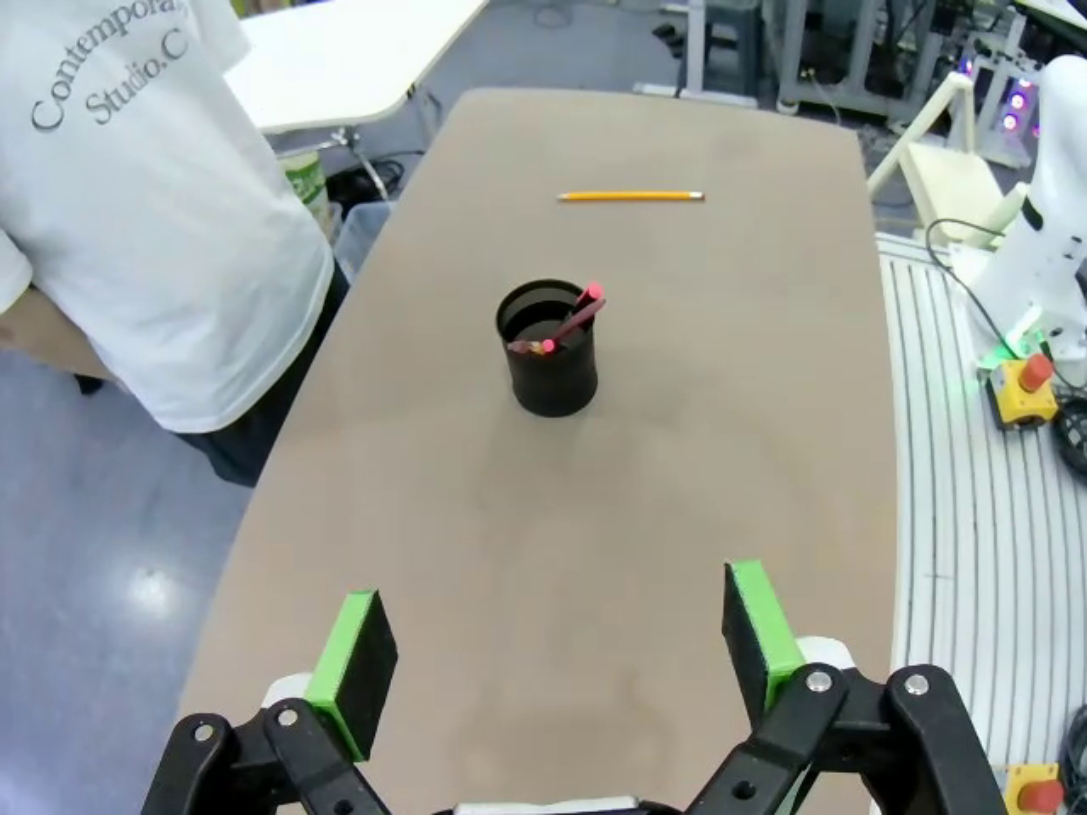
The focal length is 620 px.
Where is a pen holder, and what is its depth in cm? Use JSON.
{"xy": [552, 382], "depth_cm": 52.3}
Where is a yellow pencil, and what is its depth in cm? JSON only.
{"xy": [632, 194], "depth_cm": 71.2}
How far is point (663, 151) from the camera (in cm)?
75.6
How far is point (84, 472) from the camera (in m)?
1.737
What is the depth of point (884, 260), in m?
0.812
